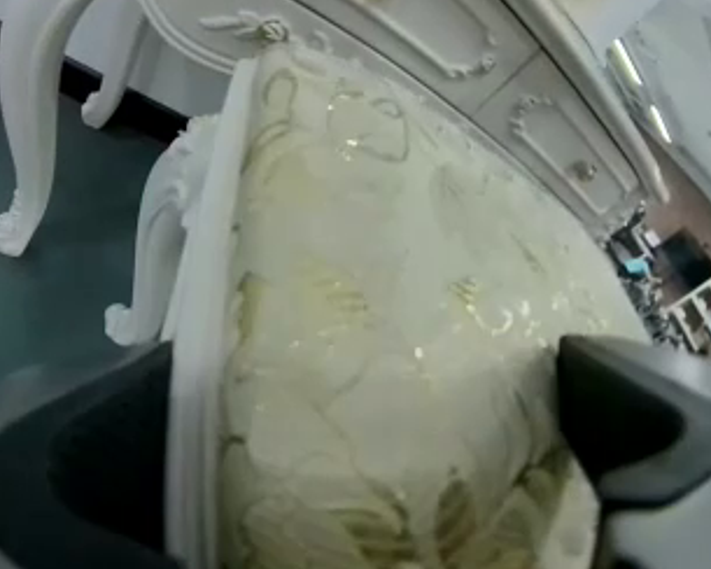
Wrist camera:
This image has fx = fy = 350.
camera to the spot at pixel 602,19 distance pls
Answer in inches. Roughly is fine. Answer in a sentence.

Its depth is about 21 inches.

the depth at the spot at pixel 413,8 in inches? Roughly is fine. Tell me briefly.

Around 9 inches.

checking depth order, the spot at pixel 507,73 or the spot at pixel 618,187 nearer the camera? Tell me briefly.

The spot at pixel 507,73, it seems.

